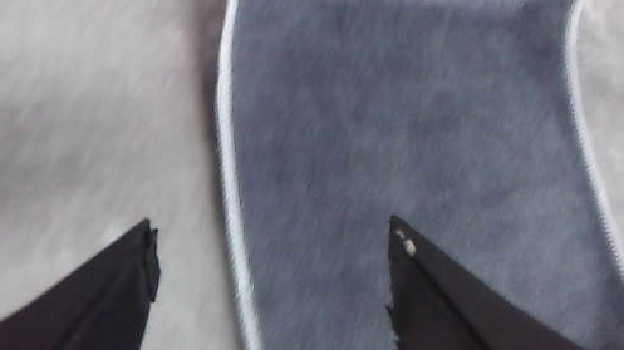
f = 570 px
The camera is 225 millimeters above the table.
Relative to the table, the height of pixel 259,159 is 0 millimeters.
